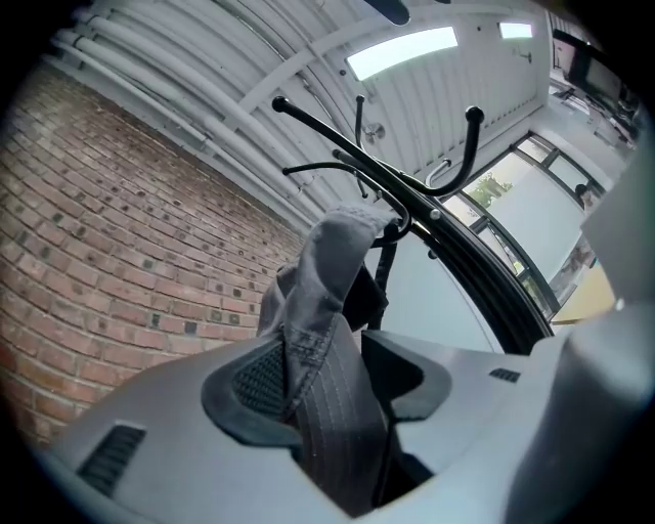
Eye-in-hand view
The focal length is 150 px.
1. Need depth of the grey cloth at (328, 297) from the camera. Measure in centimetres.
8.1cm
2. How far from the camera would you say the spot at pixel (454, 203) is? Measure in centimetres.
190.0cm
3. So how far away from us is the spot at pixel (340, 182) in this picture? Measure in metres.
1.724m
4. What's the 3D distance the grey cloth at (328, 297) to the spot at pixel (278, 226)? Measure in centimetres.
129.2cm
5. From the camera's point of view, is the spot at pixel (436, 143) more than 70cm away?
Yes
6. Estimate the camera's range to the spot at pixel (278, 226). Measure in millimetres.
1267mm
